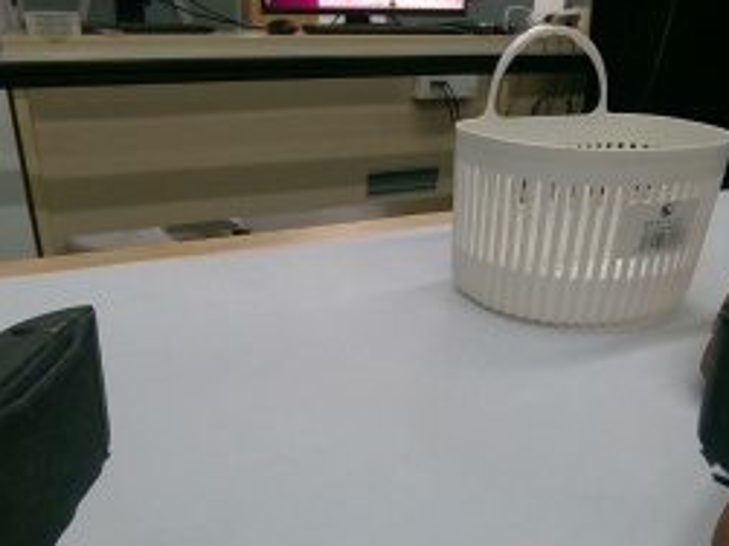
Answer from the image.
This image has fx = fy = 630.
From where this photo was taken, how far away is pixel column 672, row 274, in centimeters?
About 36.2 centimeters.

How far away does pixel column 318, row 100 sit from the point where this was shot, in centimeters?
Maybe 151.4 centimeters.

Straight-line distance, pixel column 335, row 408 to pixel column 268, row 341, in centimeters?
The distance is about 7.4 centimeters.

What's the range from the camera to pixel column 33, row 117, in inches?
Somewhere near 49.8 inches.

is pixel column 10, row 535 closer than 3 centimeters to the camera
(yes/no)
No.

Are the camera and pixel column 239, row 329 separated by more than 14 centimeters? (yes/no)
Yes.

